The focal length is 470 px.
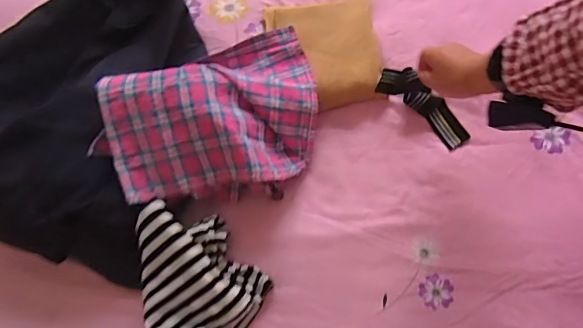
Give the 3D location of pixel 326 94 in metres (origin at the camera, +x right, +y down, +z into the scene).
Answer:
(0.056, -0.109, 0.730)

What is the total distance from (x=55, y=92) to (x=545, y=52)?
2.157 ft

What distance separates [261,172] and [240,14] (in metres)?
0.32

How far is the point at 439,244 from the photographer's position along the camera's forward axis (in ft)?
2.11

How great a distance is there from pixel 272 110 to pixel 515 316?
0.44 metres

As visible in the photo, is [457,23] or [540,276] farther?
[457,23]

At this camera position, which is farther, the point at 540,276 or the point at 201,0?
the point at 201,0

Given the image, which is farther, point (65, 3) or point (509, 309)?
point (65, 3)

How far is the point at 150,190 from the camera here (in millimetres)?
677

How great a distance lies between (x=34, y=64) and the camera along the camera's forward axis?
29.98 inches

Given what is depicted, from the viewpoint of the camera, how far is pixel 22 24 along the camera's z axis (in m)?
0.77

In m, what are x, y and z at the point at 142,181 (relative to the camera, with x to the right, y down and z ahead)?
(-0.203, 0.024, 0.674)

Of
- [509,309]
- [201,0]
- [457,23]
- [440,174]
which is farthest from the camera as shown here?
[201,0]

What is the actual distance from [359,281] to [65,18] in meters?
0.62

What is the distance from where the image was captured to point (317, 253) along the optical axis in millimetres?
678

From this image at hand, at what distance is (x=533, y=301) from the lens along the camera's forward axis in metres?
0.61

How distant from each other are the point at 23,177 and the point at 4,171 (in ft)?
0.09

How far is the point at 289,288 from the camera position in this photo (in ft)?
2.20

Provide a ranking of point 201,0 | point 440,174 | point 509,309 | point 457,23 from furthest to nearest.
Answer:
point 201,0 → point 457,23 → point 440,174 → point 509,309

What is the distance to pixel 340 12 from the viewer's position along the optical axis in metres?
0.77

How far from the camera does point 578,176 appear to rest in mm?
637

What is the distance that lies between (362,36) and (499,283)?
426mm

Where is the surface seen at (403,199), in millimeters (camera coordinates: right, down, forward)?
(165, 52, 675)
